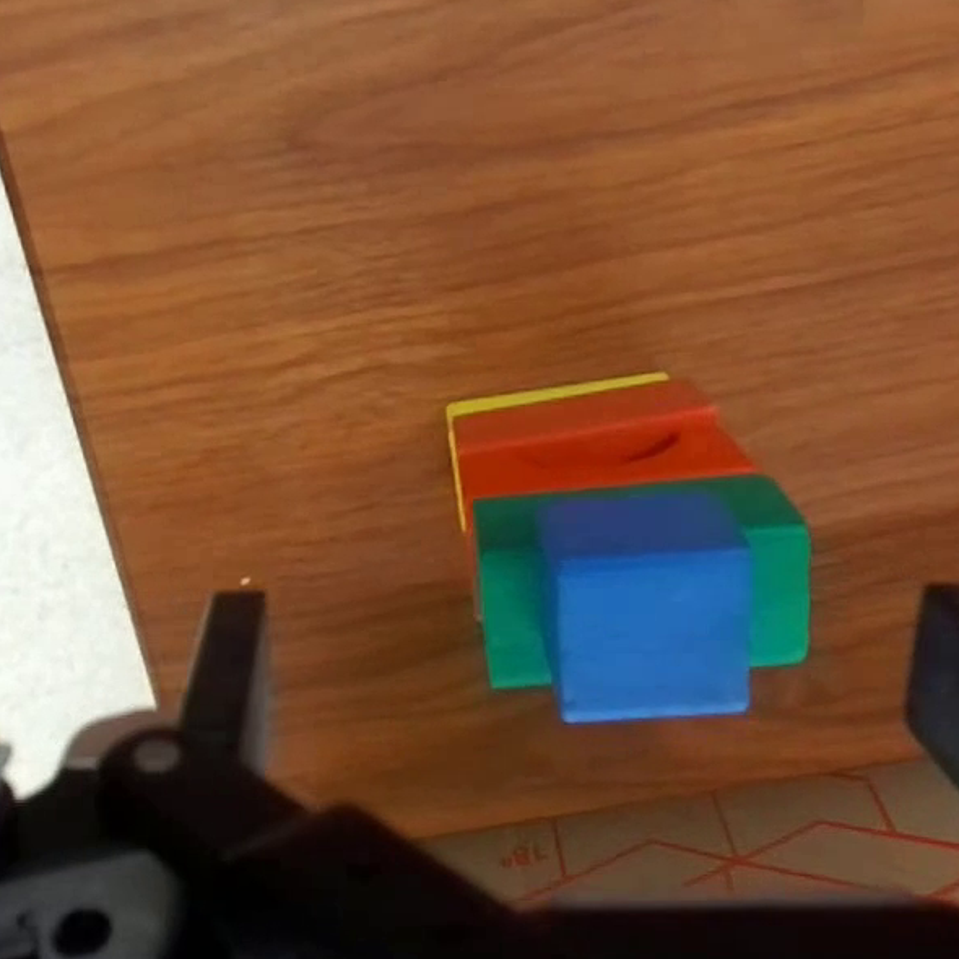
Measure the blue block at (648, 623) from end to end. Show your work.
Real span ≈ 4.0 cm
Endpoints: (641, 491), (654, 716)
Span in the image = sqrt((654 - 641)^2 + (716 - 491)^2) = 225 px
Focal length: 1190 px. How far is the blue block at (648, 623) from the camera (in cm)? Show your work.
Distance = focal length * real span / span in the image = 1190 * 4.0 / 225 = 21.2 cm
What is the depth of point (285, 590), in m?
0.355
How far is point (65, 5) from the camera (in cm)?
30.3
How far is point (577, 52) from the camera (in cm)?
30.5
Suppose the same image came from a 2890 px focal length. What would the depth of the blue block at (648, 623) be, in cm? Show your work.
Distance = focal length * real span / span in the image = 2890 * 4.0 / 225 = 51.4 cm
